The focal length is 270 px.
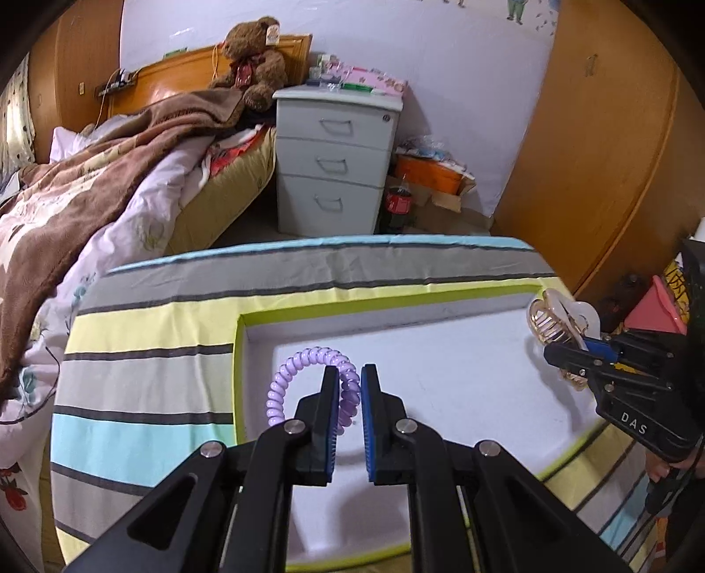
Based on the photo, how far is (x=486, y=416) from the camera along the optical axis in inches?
6.63

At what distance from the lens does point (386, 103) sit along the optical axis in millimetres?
644

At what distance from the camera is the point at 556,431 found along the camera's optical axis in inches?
6.29

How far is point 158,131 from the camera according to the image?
54.7 centimetres

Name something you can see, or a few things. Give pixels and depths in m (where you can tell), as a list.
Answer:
- striped cloth (146, 375): 0.154 m
- clip (555, 324): 0.162 m
- purple spiral hair tie (300, 375)

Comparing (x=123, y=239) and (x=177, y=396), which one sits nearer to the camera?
(x=177, y=396)

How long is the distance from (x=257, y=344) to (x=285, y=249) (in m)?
0.111

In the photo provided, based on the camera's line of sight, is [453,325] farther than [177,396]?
Yes

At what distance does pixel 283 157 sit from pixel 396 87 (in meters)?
0.536

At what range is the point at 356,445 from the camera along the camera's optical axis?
14.8 cm

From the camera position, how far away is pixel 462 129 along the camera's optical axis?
996 millimetres

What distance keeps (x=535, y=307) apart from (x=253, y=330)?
0.211 m

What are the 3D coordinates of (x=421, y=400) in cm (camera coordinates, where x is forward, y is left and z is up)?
(17.3, -5.0, -6.7)

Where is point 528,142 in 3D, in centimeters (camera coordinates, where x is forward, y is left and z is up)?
(86.9, -82.4, 73.4)

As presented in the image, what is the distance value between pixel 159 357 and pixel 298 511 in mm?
145

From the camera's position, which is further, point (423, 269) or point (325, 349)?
point (423, 269)

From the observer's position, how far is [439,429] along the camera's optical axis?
0.160 m

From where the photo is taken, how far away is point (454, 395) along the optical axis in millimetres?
177
